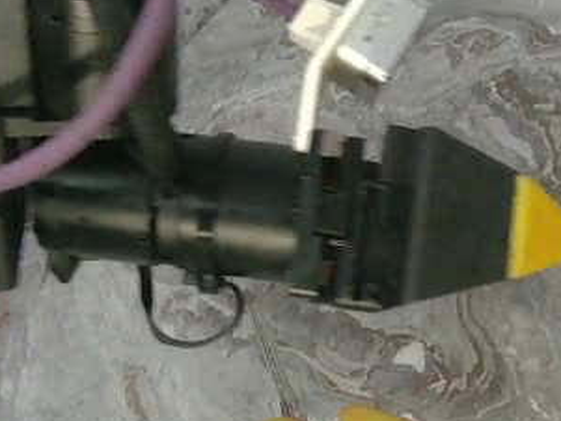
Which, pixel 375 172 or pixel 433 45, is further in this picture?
pixel 433 45

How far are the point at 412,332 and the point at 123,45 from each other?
0.26 meters

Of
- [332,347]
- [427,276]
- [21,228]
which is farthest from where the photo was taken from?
[332,347]

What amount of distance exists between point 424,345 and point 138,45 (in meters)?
0.26

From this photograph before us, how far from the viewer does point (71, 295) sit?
0.64 metres

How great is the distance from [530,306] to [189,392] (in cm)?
22.7

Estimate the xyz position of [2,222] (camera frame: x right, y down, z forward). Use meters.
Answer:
(-0.097, 0.004, 0.258)

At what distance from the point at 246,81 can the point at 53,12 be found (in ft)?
1.73

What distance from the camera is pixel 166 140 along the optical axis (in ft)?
0.86

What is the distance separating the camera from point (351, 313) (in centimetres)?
45.7

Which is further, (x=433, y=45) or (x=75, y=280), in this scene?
(x=75, y=280)

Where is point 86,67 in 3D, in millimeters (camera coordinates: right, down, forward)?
(-64, -47, 241)

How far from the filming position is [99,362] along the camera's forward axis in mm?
558

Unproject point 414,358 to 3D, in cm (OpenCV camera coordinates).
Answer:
(7.5, 8.3, 40.9)

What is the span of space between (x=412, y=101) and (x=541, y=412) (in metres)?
0.29

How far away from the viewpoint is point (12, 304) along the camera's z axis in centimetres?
68.6

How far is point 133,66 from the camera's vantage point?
0.23 meters

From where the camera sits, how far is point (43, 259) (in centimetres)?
71.2

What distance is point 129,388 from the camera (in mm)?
520

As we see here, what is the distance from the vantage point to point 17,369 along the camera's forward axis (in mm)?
609

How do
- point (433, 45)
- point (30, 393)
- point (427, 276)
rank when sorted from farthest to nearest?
point (433, 45) > point (30, 393) > point (427, 276)

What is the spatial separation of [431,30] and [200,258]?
0.43 m

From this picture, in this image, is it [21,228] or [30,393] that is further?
[30,393]
